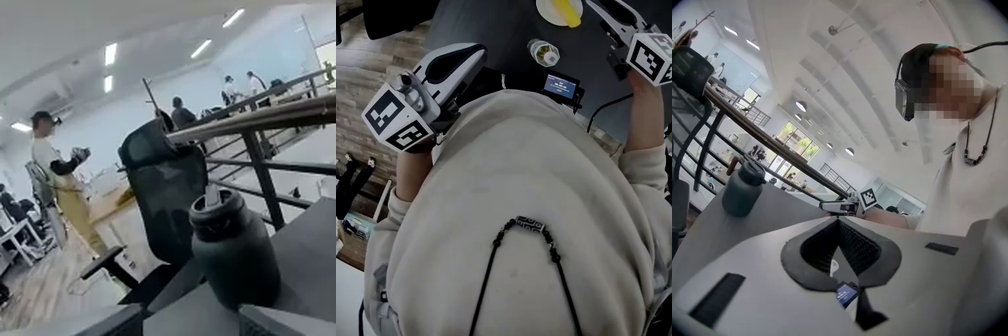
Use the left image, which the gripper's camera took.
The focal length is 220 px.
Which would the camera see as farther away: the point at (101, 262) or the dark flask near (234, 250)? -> point at (101, 262)
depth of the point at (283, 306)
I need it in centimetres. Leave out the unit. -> 30
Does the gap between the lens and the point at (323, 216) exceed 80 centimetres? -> nope
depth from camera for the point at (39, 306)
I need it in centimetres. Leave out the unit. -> 247
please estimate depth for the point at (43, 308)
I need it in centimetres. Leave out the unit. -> 239
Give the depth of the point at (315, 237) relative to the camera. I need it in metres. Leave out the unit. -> 0.41
